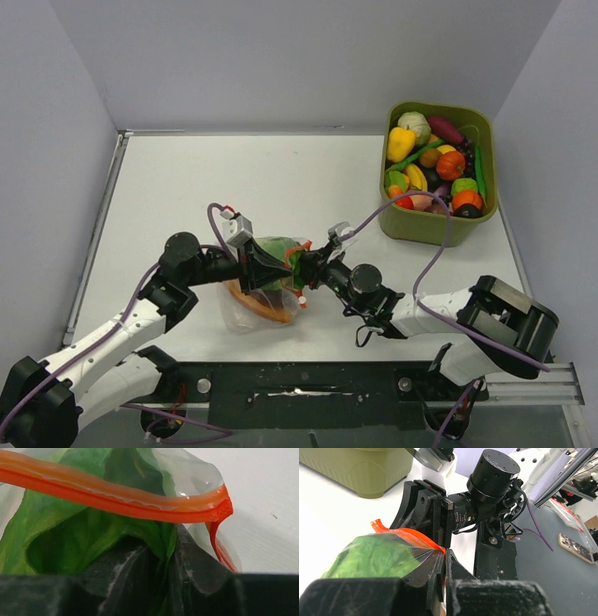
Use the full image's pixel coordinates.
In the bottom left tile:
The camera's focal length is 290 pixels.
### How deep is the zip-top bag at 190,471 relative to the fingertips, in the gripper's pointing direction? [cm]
17.3 cm.

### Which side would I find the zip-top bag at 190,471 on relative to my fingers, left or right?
Right.

